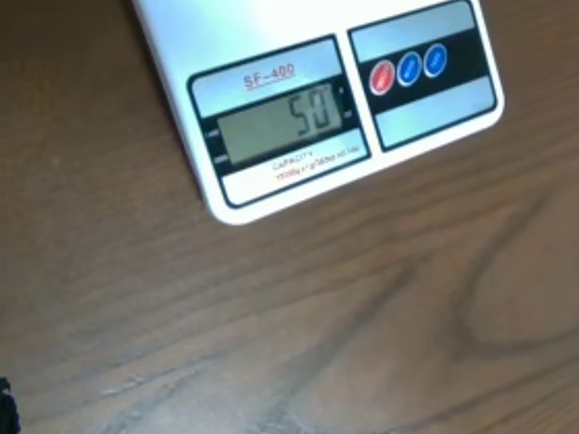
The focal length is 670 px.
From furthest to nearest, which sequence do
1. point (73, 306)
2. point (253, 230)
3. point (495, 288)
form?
point (495, 288), point (253, 230), point (73, 306)

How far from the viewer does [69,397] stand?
265 mm

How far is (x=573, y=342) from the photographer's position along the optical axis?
1.128ft

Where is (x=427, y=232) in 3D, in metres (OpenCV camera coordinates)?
(0.066, 0.007, 0.318)

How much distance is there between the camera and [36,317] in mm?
262

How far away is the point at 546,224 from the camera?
1.122 ft

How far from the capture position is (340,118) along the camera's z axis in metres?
0.287

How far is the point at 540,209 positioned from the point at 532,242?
18mm

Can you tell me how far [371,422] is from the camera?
305 millimetres

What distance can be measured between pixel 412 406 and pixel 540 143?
0.489 feet

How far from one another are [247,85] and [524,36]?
0.539ft

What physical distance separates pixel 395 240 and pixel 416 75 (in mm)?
77

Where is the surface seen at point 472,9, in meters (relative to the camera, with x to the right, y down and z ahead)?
(0.087, -0.099, 0.308)

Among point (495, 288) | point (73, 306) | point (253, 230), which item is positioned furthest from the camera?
point (495, 288)

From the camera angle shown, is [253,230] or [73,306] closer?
[73,306]

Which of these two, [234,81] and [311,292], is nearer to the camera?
[234,81]

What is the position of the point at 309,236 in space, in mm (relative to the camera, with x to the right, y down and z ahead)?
(9, 8, 299)

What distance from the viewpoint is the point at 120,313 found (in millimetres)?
272

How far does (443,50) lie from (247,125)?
0.102 m

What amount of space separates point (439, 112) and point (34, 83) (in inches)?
6.83

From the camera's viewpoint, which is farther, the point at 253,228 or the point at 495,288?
the point at 495,288

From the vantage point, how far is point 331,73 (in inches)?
11.19

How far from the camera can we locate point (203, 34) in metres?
0.264
